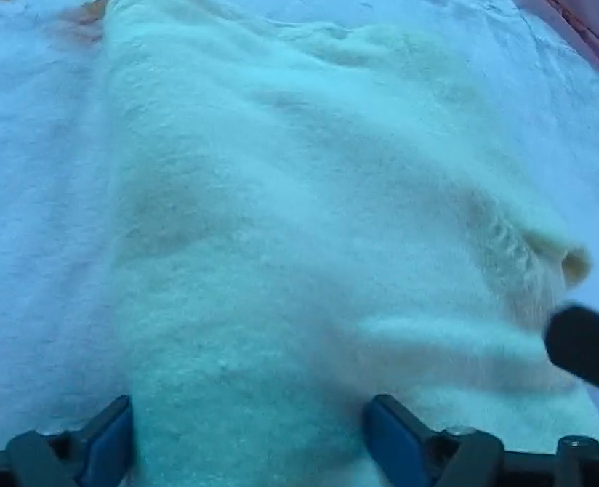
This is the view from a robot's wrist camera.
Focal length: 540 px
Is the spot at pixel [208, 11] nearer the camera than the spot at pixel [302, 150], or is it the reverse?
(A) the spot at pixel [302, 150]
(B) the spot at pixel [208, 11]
(A)
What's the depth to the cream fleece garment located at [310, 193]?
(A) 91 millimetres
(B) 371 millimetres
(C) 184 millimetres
(C)
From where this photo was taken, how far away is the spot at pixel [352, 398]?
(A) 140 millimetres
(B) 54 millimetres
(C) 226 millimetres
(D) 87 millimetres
(A)
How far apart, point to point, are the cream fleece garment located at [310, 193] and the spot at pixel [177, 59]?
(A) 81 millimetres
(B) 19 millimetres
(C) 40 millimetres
(A)
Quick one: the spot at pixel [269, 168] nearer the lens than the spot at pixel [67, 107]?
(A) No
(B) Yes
(B)
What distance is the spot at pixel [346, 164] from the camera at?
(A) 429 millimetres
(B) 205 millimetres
(B)
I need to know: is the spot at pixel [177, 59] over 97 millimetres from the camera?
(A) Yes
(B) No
(A)
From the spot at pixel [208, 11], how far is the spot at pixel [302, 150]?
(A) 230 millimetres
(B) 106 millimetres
(B)
